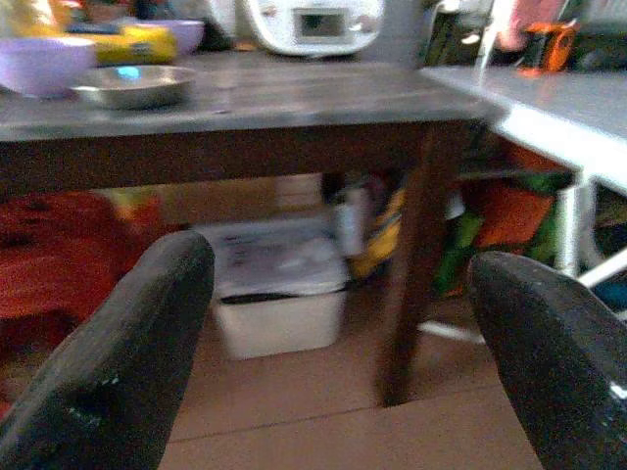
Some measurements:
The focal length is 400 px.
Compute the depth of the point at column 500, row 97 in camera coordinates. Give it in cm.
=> 59.4 cm or so.
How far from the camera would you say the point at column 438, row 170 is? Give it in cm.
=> Its depth is about 59.7 cm.
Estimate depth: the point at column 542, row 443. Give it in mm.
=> The depth is 72 mm.
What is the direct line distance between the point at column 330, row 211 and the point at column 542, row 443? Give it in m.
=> approx 1.057 m
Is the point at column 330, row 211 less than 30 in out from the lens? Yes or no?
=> No.
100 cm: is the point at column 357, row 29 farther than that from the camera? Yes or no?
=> No.
